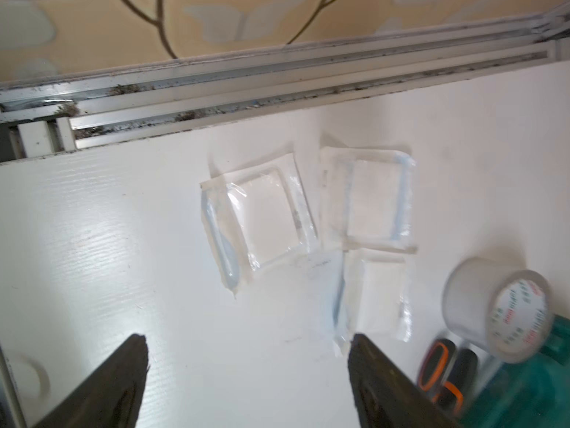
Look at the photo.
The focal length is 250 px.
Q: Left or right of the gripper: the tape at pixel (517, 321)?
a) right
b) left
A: a
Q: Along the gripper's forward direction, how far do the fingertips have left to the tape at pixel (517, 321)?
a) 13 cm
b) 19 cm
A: a
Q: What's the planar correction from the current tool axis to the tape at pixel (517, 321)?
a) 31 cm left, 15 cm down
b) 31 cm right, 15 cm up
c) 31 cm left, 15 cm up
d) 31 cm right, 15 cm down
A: d
